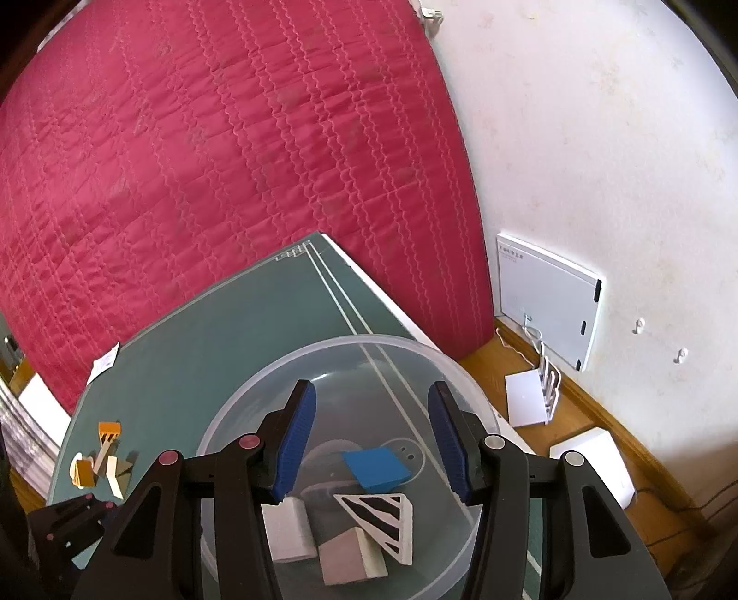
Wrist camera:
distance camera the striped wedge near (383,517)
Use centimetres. 12.1 centimeters or so.
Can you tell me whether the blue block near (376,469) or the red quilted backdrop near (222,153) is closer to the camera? The blue block is closer.
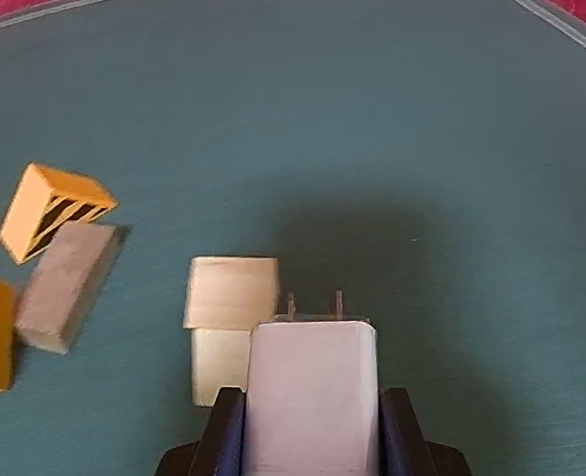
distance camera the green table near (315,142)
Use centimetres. 28.9 centimeters or so.
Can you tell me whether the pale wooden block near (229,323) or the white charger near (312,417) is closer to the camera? The white charger is closer.
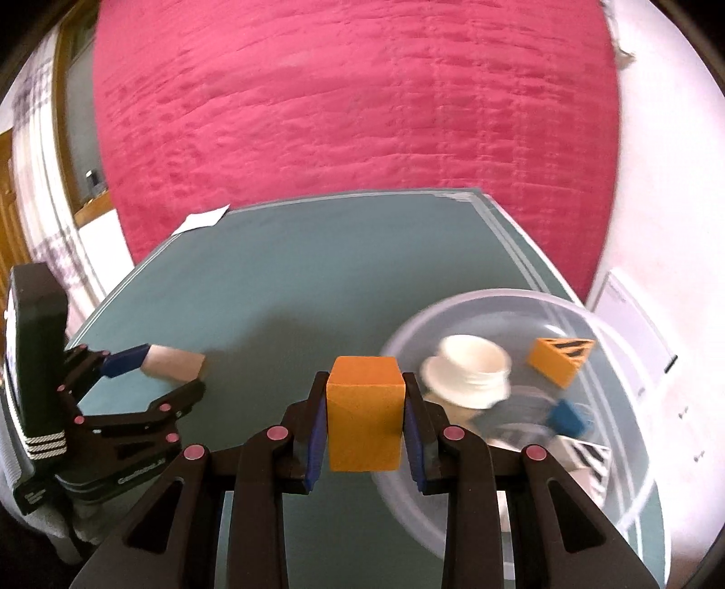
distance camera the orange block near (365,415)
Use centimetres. 10.2 centimeters or so.
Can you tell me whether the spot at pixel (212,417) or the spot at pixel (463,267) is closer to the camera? The spot at pixel (212,417) is closer.
